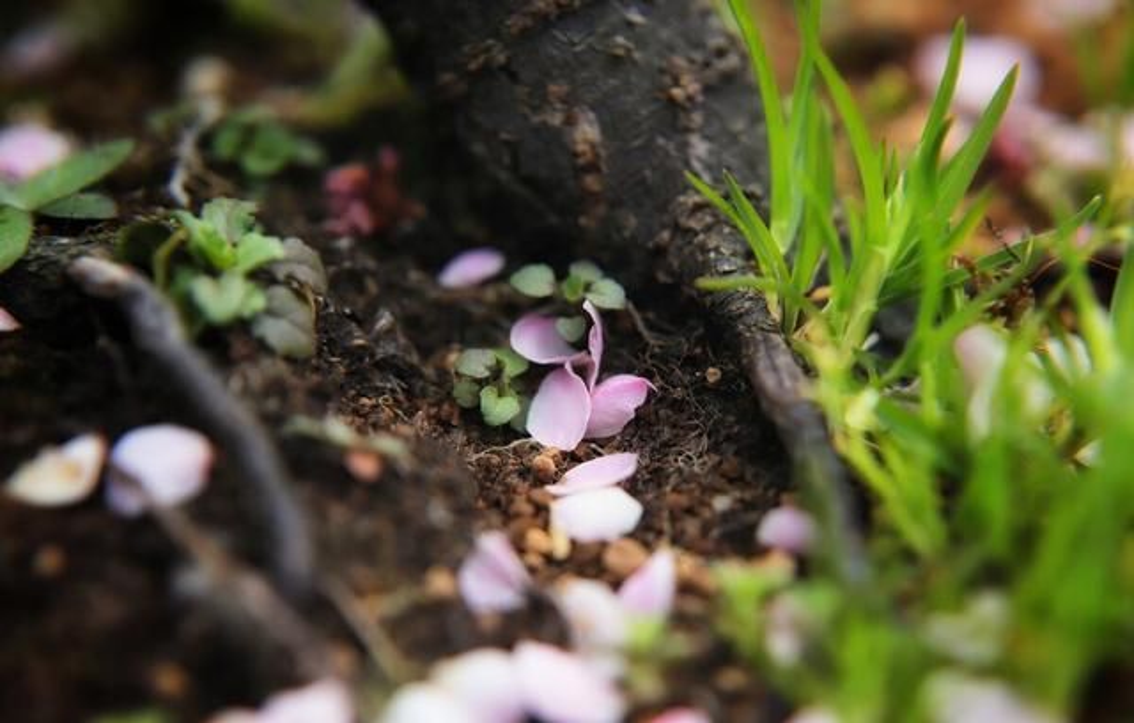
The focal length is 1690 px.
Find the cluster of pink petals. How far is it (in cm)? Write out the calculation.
Pixel: (574, 392)
Edges: (528, 314), (608, 435)
Size in pixels = sqrt((608 - 528)^2 + (435 - 314)^2) = 145 px
Physical size ≈ 2.1 cm
Depth = focal length * physical size / size in pixels = 1690 * 2.1 / 145 = 24.5 cm
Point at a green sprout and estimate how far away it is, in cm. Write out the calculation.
Pixel: (233, 273)
Edges: (126, 227), (314, 312)
Size in pixels = sqrt((314 - 126)^2 + (312 - 227)^2) = 206 px
Physical size ≈ 2.8 cm
Depth = focal length * physical size / size in pixels = 1690 * 2.8 / 206 = 23.0 cm
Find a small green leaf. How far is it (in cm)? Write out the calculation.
Pixel: (71, 174)
Edges: (16, 204), (133, 144)
Size in pixels = sqrt((133 - 16)^2 + (204 - 144)^2) = 131 px
Physical size ≈ 2.0 cm
Depth = focal length * physical size / size in pixels = 1690 * 2.0 / 131 = 25.8 cm
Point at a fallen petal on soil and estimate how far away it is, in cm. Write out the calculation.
Pixel: (156, 468)
Edges: (107, 491), (209, 443)
Size in pixels = sqrt((209 - 107)^2 + (491 - 443)^2) = 113 px
Physical size ≈ 1.4 cm
Depth = focal length * physical size / size in pixels = 1690 * 1.4 / 113 = 20.9 cm
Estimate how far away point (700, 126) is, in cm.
27.1
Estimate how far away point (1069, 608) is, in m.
0.19
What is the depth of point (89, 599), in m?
0.20
